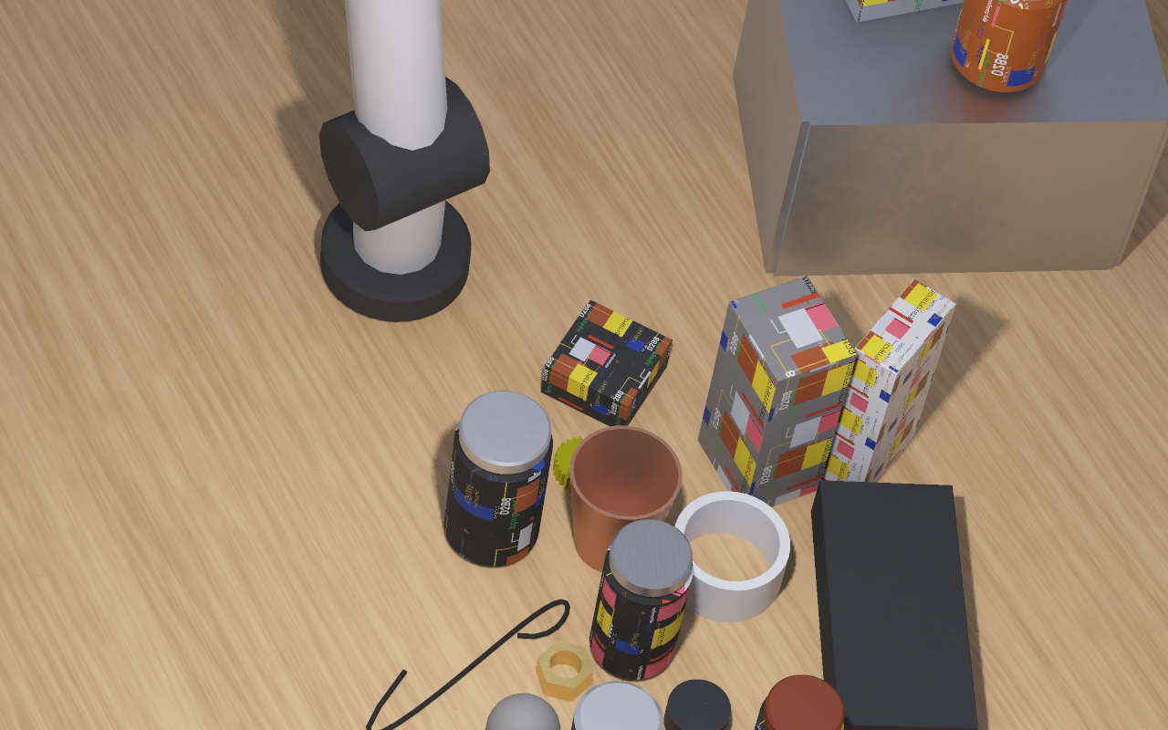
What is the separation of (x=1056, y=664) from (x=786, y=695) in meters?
0.273

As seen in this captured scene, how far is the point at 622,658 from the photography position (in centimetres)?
252.4

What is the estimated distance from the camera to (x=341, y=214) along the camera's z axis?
2.747 metres

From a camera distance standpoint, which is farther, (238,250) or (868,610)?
(238,250)

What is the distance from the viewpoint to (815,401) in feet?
8.370

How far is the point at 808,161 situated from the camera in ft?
8.780

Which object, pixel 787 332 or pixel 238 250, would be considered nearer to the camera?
pixel 787 332

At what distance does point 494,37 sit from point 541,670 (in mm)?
661

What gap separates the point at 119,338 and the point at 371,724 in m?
0.414

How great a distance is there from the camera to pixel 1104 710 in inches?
101.57

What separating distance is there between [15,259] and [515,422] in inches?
19.36

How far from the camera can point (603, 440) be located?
2.573 metres

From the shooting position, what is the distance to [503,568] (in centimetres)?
260.1

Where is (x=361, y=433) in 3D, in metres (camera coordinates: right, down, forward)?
(-0.180, 0.056, 2.662)

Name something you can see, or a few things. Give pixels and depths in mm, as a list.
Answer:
- box (606, 365): 2678 mm
- cup (619, 485): 2618 mm

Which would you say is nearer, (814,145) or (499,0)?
(814,145)

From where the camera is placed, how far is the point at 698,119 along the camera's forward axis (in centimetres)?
289.5

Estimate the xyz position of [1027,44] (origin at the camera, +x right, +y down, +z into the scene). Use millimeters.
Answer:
(354, -256, 2627)
